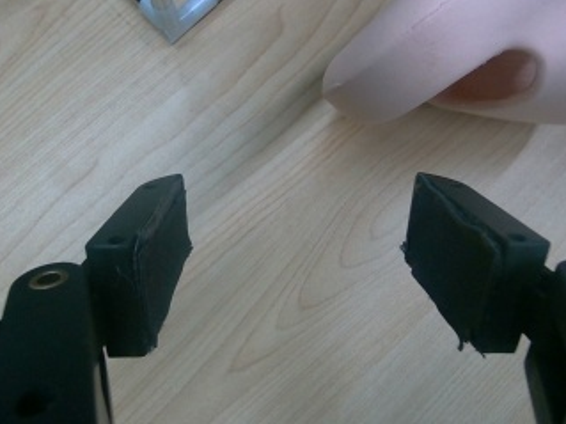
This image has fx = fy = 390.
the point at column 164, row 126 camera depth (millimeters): 208
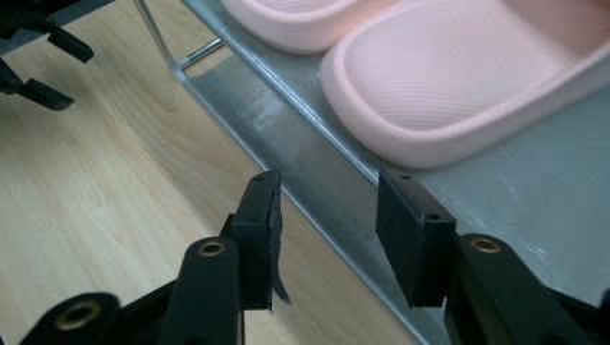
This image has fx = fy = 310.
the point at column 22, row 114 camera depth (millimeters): 380
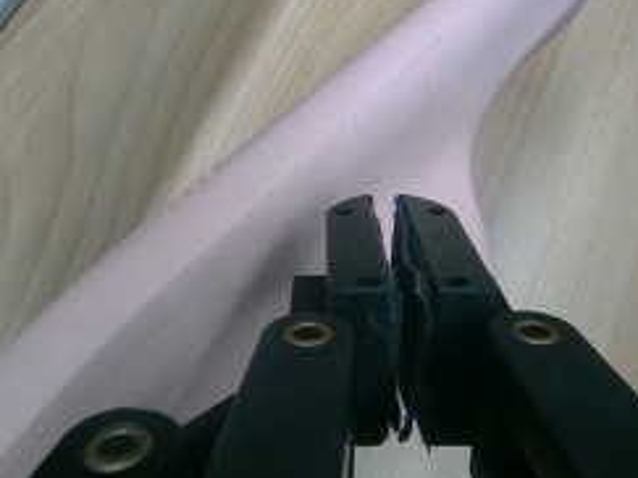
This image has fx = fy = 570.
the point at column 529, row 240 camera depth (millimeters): 228
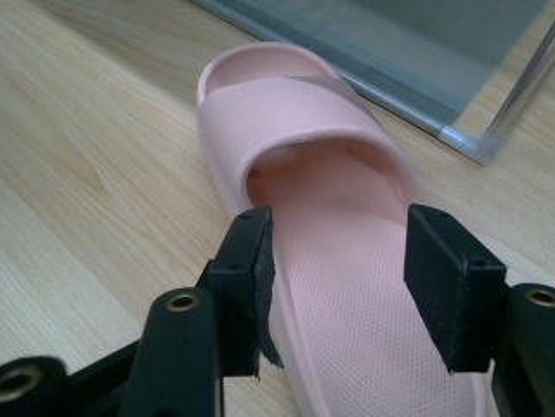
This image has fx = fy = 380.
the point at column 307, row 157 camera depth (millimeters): 232
